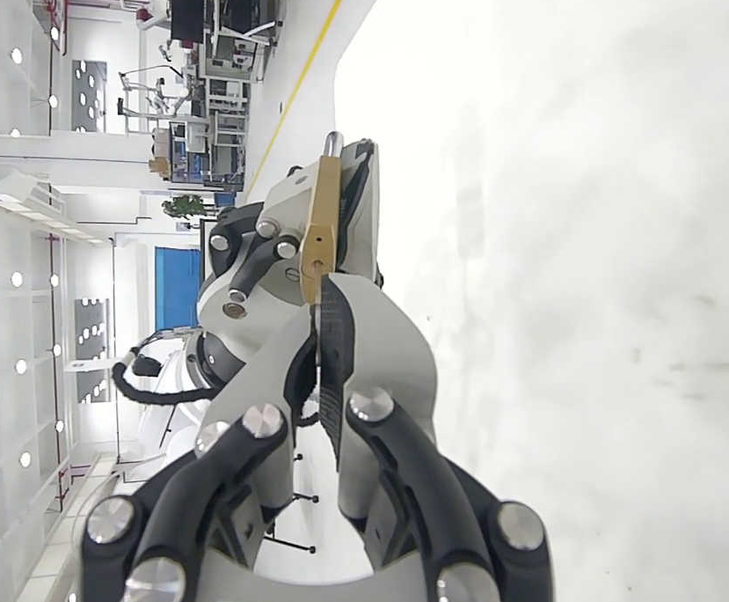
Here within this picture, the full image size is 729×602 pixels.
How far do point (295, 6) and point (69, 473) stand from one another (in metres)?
5.914

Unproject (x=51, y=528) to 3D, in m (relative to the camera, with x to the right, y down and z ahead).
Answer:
(-3.946, 2.923, 4.642)

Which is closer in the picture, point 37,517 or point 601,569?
point 601,569

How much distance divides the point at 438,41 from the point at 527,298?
202 millimetres

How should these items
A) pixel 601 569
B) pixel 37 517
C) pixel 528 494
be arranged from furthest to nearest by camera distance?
pixel 37 517 > pixel 528 494 > pixel 601 569

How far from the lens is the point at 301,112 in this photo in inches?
129.90

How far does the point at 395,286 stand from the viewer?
0.413 m

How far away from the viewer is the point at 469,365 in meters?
0.318

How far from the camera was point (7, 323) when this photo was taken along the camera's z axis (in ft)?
14.021

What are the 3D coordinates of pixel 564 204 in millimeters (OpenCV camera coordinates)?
(103, -50, 233)

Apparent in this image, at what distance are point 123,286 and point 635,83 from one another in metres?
6.058

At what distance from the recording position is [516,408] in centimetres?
27.8

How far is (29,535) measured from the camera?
422.7 cm

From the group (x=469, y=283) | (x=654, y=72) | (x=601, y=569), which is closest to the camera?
(x=654, y=72)

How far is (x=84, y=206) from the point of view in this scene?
200.72 inches

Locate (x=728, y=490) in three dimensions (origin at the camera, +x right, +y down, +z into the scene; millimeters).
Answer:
(140, 72, 172)

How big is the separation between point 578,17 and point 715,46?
72mm

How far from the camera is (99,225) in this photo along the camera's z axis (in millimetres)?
5181

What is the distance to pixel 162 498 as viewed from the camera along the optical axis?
66mm

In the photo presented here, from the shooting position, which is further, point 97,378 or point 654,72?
point 97,378

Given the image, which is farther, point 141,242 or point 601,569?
point 141,242

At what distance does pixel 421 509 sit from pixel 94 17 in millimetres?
7263

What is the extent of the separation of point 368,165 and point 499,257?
0.154m
